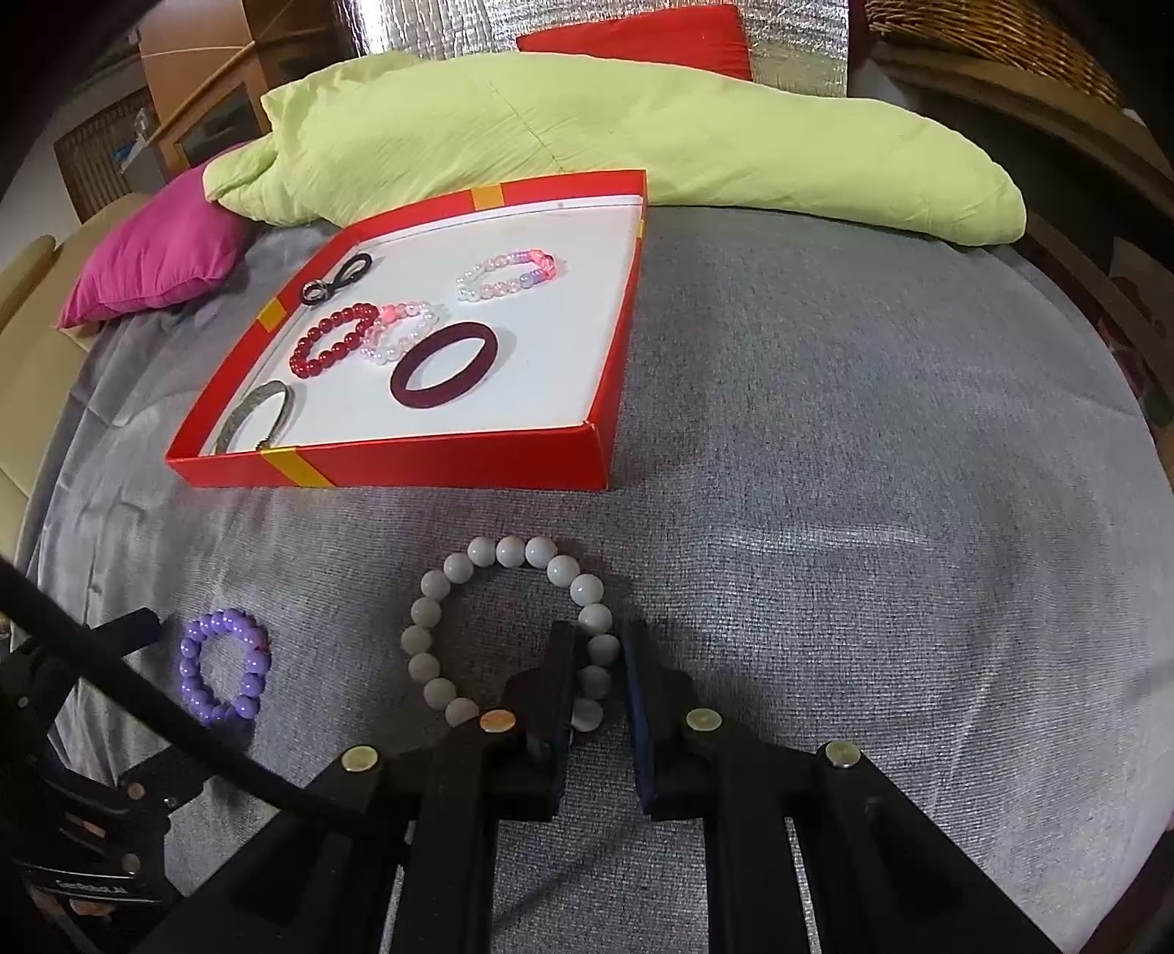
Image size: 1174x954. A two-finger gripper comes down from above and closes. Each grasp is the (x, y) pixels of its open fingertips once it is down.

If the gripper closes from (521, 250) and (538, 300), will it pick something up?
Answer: Yes

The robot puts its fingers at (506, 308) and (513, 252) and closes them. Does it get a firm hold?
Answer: Yes

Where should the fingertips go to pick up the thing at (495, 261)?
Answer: [[513, 247], [530, 311]]

